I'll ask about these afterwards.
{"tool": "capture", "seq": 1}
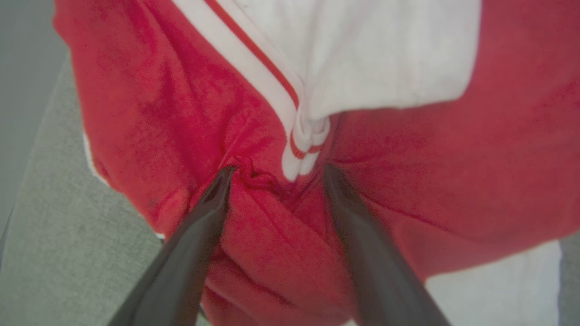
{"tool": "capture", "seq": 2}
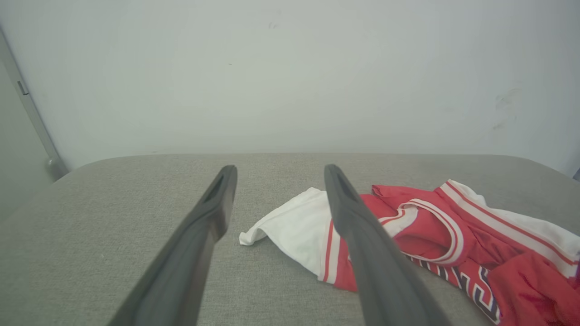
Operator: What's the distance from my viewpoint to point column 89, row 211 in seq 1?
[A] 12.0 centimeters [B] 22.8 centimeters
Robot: A
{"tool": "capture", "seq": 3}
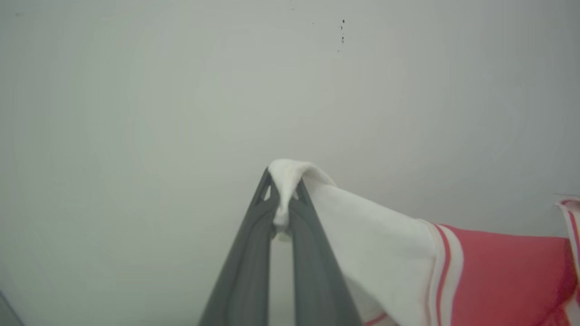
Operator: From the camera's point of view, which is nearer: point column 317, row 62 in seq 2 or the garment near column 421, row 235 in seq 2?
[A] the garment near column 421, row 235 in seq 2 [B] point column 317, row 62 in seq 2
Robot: A
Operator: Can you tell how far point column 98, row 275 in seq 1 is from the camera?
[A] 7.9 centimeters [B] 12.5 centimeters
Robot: B
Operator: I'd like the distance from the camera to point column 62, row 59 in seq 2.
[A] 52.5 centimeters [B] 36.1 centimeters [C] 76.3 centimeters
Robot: A
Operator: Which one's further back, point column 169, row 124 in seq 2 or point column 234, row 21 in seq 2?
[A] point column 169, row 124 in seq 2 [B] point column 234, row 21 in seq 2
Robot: A
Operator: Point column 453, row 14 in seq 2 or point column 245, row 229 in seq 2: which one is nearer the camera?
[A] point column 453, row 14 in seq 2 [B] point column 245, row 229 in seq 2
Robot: B
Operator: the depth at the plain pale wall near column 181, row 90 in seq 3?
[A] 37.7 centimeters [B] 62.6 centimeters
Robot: A
